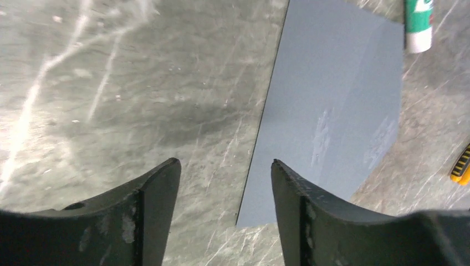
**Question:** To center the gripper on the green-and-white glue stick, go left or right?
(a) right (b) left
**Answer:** (a)

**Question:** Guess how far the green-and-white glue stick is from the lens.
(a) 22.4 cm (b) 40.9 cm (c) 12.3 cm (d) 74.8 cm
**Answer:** (a)

